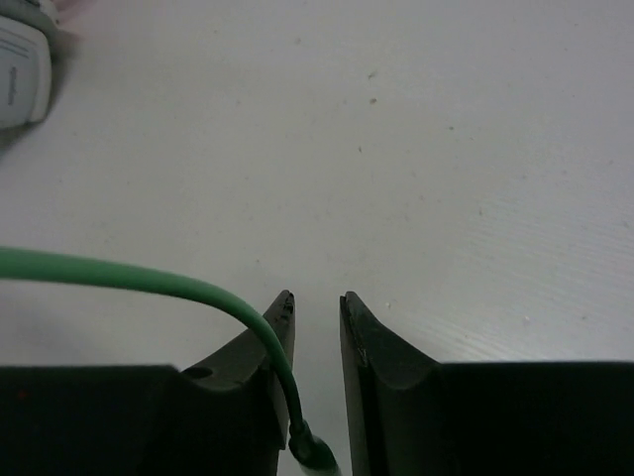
What distance along the pointing axis separates the jaws from the headphones in meters?
0.34

What lateral offset do the fingertips have to make up to be aligned with the headphones in meters?
left by 0.29

